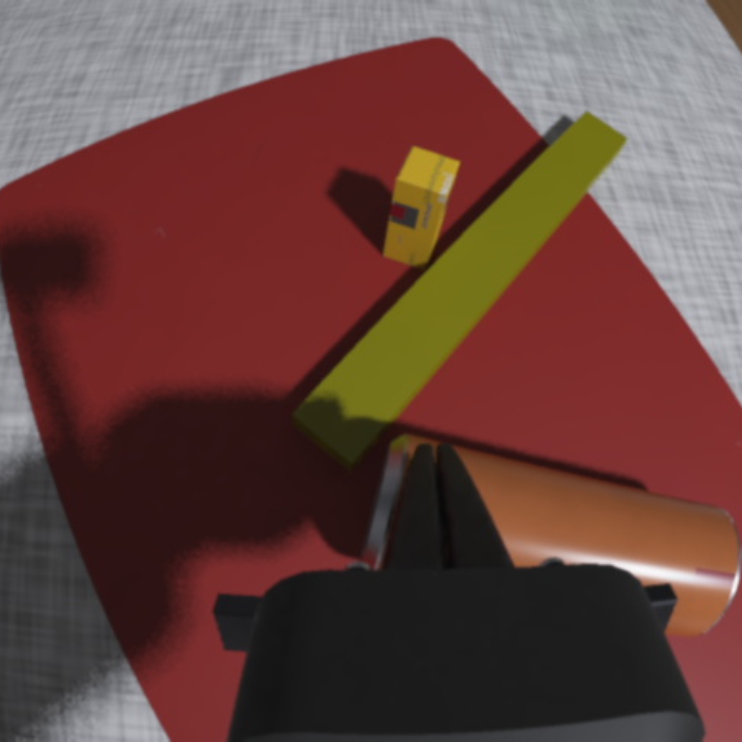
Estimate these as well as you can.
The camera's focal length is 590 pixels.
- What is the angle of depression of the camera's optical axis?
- roughly 67 degrees
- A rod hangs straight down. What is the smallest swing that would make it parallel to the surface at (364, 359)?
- roughly 90 degrees
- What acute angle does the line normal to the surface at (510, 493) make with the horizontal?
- roughly 70 degrees
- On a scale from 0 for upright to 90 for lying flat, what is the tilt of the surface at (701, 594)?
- roughly 62 degrees
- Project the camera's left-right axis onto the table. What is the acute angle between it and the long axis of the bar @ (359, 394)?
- roughly 51 degrees
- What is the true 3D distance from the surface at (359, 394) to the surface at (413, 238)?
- roughly 7 centimetres
